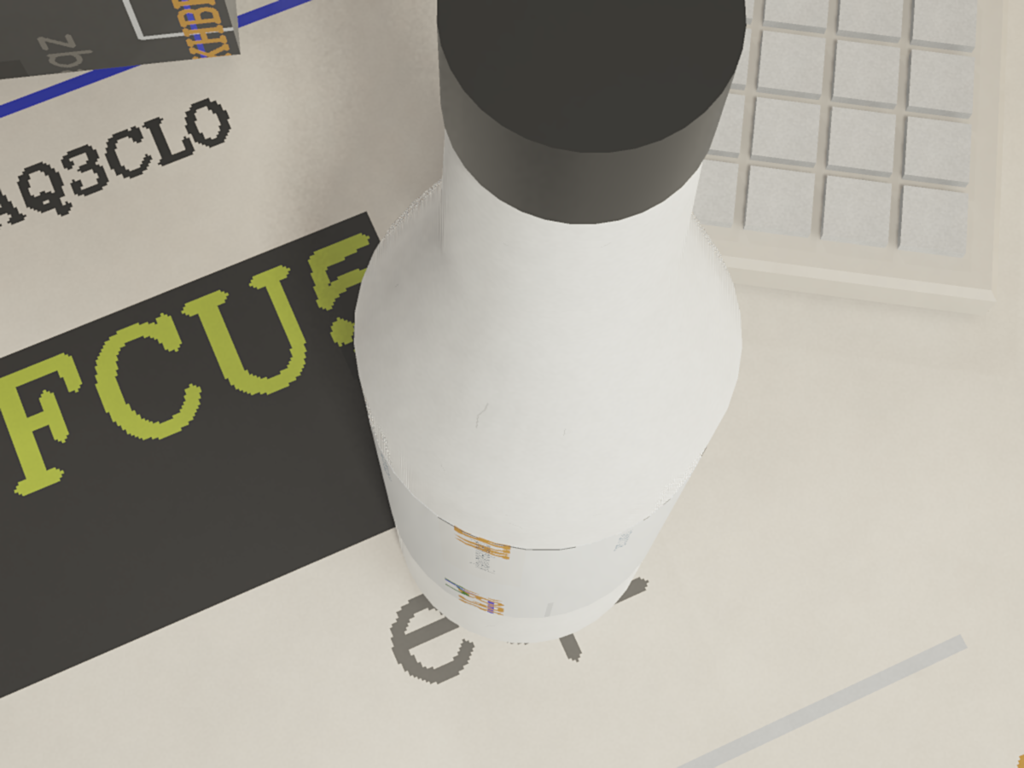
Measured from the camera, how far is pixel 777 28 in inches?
15.50

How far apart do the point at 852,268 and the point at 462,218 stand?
0.22 meters

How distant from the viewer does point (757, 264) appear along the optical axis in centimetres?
37.5

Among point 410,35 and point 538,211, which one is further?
point 410,35

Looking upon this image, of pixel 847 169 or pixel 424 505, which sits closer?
pixel 424 505

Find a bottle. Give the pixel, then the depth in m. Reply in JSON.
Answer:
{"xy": [553, 306], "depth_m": 0.183}

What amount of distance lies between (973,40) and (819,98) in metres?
0.04

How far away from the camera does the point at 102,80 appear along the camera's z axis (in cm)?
40.1

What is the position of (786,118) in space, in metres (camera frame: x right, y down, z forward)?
(0.068, -0.066, 0.383)

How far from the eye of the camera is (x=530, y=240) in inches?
6.59

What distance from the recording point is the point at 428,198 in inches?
8.42

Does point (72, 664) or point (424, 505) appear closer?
point (424, 505)

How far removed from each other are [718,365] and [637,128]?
84mm

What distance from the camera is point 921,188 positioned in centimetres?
37.8

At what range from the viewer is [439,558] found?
0.948 ft

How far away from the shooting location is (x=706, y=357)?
0.22 meters

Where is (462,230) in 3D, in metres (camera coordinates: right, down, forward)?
(-0.006, -0.018, 0.179)
